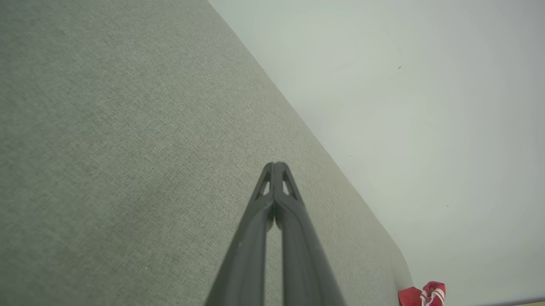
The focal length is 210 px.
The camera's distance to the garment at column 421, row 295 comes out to 0.395 meters.
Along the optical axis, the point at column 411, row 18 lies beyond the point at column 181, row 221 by 0.297 meters.
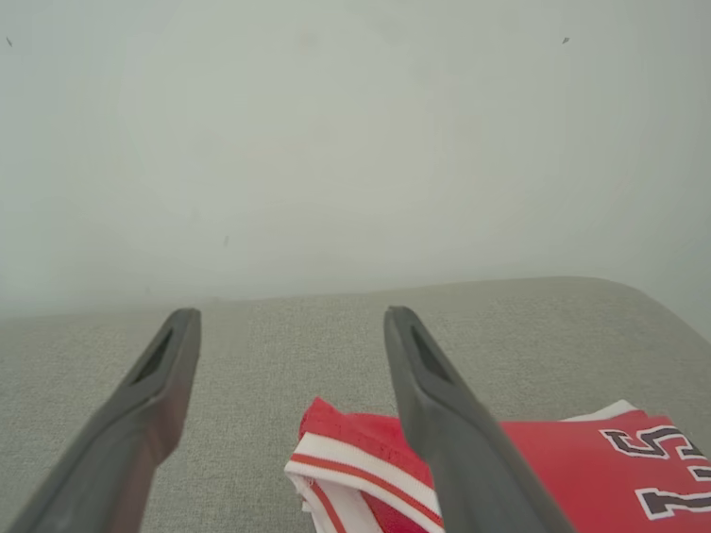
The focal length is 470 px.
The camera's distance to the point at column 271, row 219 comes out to 0.558 meters.
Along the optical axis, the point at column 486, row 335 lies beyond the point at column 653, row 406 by 0.065 meters.
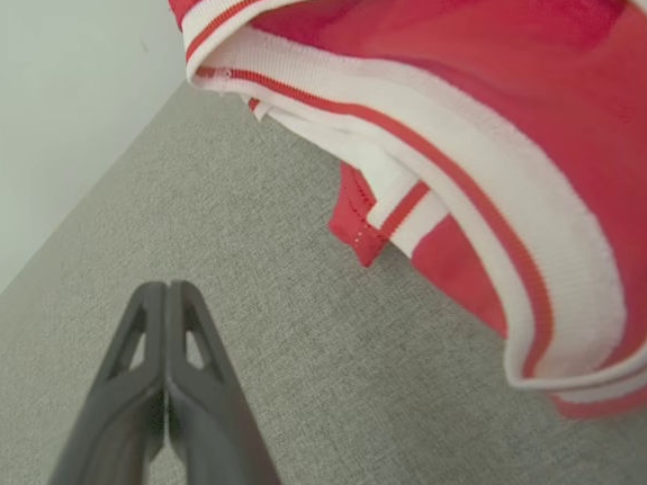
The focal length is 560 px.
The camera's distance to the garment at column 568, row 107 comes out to 0.117 meters.
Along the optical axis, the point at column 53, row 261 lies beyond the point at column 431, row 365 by 0.221 meters.
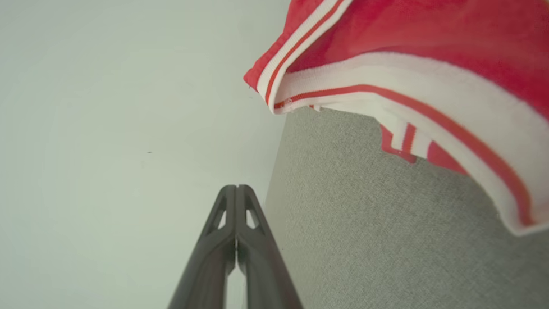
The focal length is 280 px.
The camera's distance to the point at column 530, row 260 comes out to 0.110 meters.
